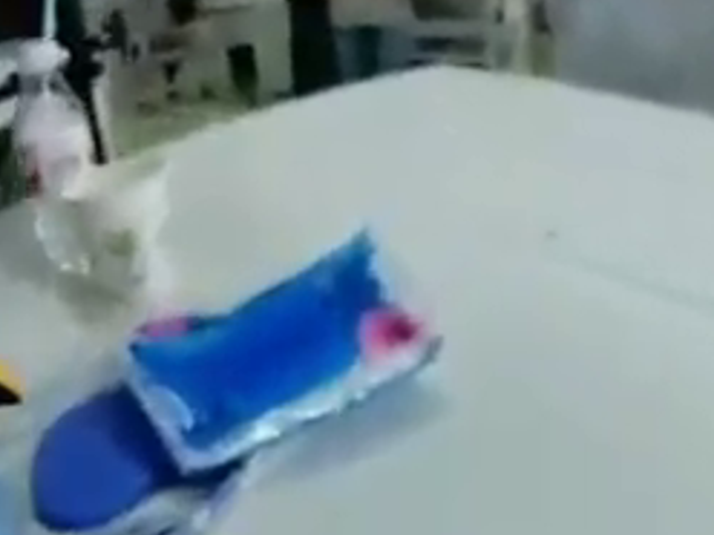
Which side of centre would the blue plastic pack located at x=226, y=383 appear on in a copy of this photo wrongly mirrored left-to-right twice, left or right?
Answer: left
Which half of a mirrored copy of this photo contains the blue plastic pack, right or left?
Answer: right
